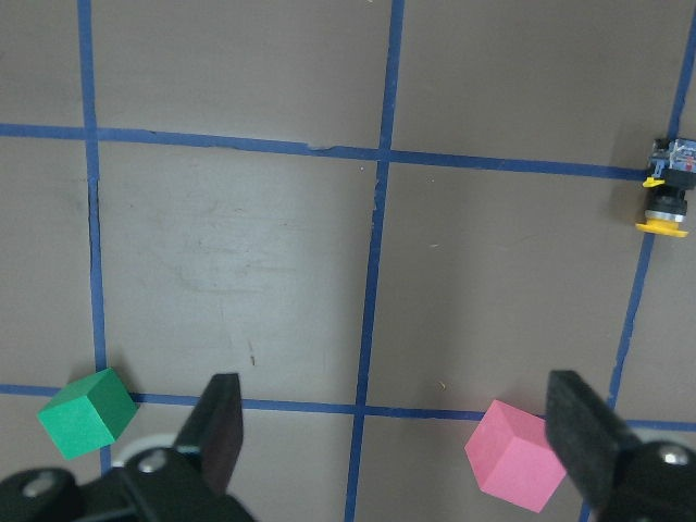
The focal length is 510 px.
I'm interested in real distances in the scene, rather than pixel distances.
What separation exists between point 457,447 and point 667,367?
0.691 ft

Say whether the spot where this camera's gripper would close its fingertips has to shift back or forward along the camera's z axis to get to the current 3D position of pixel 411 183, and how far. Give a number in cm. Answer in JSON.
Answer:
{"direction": "forward", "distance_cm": 26.5}

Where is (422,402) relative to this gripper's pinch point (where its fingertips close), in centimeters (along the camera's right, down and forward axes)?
(5.0, 9.6, 31.7)

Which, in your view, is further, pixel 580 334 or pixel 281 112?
pixel 580 334

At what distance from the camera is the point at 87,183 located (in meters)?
0.417

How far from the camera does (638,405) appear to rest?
484 mm

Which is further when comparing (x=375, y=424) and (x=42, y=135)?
(x=375, y=424)

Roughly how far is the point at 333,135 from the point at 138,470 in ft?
1.141

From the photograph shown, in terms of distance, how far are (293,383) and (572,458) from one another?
1.197ft

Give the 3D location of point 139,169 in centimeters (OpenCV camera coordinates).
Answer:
(-17.7, -7.4, 41.5)

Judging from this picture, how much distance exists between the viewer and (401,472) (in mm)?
494

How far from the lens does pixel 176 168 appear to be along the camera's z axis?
16.37 inches

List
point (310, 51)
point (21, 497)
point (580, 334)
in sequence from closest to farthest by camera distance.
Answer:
point (21, 497) < point (310, 51) < point (580, 334)

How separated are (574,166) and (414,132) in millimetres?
138

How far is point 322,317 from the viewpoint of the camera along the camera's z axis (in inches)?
17.80

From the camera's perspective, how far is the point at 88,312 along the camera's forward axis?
0.445 metres

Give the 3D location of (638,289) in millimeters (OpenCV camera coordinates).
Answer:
(253, 27, 455)

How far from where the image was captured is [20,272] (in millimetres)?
434

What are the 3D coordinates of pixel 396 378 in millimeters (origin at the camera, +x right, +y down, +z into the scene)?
(36, 110, 469)

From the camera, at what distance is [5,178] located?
414mm

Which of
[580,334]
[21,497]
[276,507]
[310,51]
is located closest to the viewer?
[21,497]

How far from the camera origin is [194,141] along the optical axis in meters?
0.411

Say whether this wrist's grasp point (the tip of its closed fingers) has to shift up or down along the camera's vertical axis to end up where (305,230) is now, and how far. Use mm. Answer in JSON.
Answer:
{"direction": "up", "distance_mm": 63}

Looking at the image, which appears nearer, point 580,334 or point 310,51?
point 310,51

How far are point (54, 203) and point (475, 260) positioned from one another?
0.357m

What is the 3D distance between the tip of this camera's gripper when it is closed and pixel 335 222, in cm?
28.2

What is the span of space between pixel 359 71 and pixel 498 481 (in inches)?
14.09
